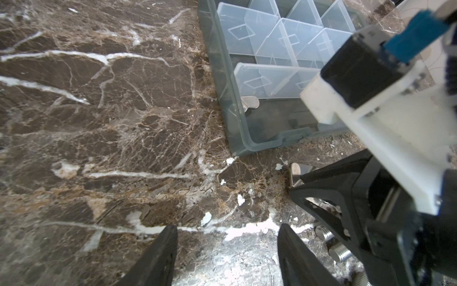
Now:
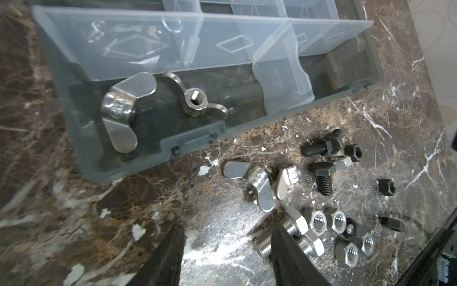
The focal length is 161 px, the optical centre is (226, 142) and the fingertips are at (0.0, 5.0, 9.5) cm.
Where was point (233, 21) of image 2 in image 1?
[312, 72]
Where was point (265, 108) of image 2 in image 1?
[317, 129]
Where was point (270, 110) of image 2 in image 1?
[323, 130]
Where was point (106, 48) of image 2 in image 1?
[244, 82]
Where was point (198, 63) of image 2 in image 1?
[277, 94]
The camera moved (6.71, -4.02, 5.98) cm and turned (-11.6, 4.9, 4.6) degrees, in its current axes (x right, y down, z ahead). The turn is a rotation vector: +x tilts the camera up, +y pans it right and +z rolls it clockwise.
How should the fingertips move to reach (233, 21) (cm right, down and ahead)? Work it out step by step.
Same point in image 1: (312, 72)
Lens distortion: small
With the camera's turn undone = (312, 72) rotated by (11.6, -4.9, -4.6) degrees = (297, 26)
Disparity in x = 297 - 233 = 64 px
Pixels from centre = 297 - 226 = 71 px
Depth = (focal length * move right - pixels from centre * move ahead) / disparity = (161 * 6.71 - 71 * 5.98) / 64 = (1080.31 - 424.58) / 64 = 655.73 / 64 = 10.2 cm
Right of the camera: about 0.5 cm
Down from the camera: about -7.2 cm
Offset = (right, down, depth) - fingertips = (0.5, -7.2, 10.2) - (0.0, 5.0, 9.5) = (0.5, -12.2, 0.7) cm
Would the fingertips close on that exact spot? no
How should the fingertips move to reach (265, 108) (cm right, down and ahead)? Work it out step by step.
Same point in image 1: (317, 129)
Lens distortion: small
With the camera's turn undone = (317, 129) rotated by (11.6, -4.9, -4.6) degrees = (300, 90)
Disparity in x = 300 - 265 = 35 px
Pixels from centre = 300 - 226 = 74 px
Depth = (focal length * move right - pixels from centre * move ahead) / disparity = (161 * 6.71 - 74 * 5.98) / 35 = (1080.31 - 442.52) / 35 = 637.79 / 35 = 18.2 cm
Right of the camera: about 4.4 cm
Down from the camera: about -3.6 cm
Offset = (right, down, depth) - fingertips = (4.4, -3.6, 18.2) - (0.0, 5.0, 9.5) = (4.4, -8.6, 8.7) cm
Would the fingertips close on that exact spot? no
